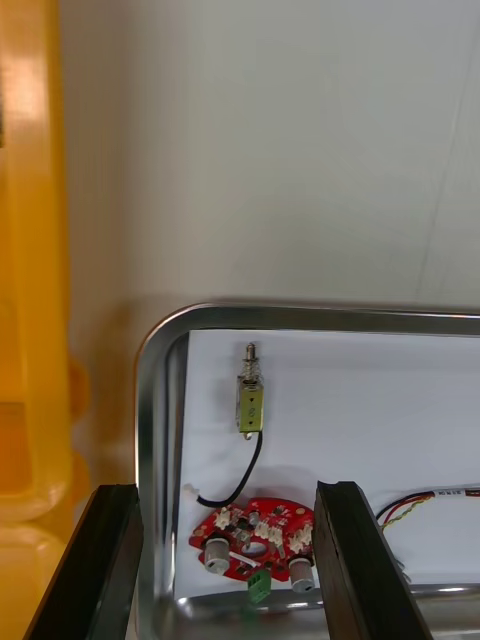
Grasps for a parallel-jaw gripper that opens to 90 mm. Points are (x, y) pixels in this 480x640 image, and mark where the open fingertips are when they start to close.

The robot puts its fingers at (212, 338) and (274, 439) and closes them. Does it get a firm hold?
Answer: Yes

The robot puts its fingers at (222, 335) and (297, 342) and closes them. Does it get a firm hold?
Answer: No

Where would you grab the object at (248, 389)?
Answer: [[218, 380], [278, 385]]

